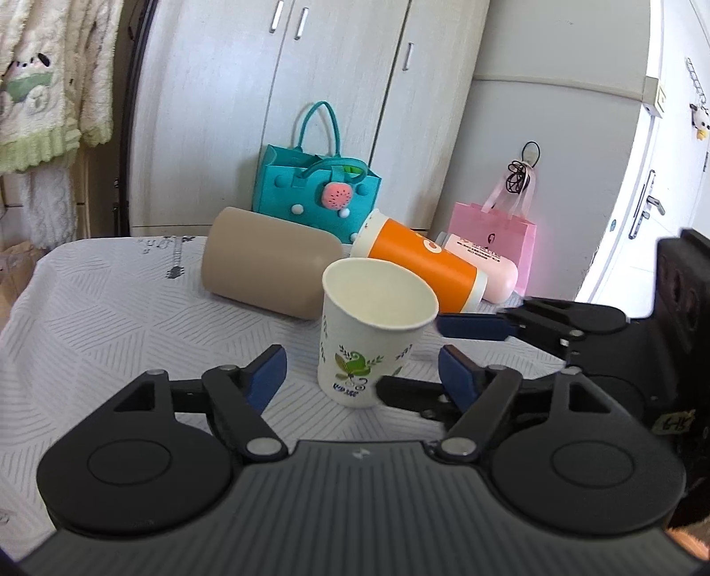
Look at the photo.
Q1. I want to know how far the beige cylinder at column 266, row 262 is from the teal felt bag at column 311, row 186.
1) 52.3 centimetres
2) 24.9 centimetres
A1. 1) 52.3 centimetres

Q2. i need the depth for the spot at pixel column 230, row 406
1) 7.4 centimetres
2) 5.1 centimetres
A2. 1) 7.4 centimetres

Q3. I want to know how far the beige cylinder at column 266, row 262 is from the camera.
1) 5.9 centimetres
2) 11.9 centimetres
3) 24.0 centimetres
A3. 3) 24.0 centimetres

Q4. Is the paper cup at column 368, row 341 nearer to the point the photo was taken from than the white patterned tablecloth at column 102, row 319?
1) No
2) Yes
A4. 2) Yes

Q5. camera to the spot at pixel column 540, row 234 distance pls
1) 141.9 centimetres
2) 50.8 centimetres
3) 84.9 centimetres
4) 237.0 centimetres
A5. 3) 84.9 centimetres

